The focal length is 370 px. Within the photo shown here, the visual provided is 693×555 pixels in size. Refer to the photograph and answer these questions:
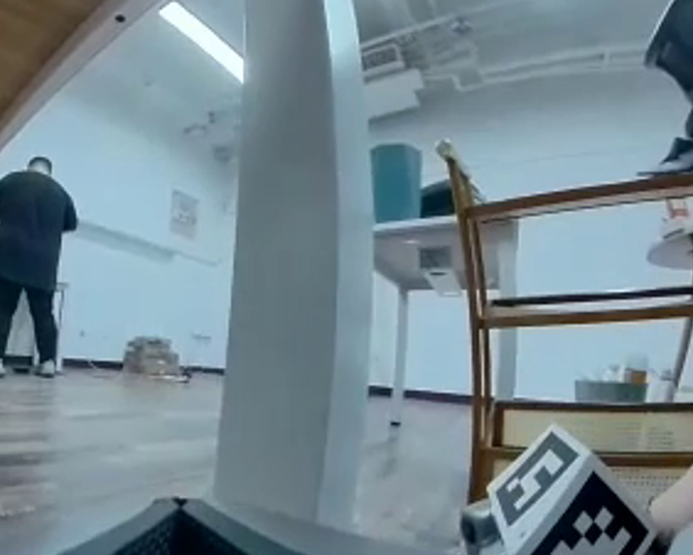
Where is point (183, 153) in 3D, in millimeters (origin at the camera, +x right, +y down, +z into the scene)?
(-1873, -1588, 4187)

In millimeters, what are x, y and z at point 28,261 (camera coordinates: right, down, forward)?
(-1930, -163, 1737)

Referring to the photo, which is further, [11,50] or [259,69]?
[11,50]

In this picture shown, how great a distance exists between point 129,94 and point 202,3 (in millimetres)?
1329

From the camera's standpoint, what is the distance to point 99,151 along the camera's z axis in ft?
10.046

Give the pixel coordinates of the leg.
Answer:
[288, 195]

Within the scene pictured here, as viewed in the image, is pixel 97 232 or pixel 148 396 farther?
pixel 97 232

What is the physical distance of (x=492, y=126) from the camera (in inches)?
146.11

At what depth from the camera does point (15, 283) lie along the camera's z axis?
5.524ft

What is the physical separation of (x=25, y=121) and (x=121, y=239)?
3.340 m

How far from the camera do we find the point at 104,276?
3.100 metres

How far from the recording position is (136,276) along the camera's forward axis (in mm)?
3480

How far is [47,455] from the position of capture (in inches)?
23.82

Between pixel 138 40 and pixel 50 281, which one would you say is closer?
pixel 50 281

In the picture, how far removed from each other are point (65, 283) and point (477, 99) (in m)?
4.156

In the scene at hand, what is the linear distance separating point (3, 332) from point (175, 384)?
1386mm

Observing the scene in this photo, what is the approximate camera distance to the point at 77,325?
2777mm

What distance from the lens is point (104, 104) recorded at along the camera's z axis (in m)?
3.119
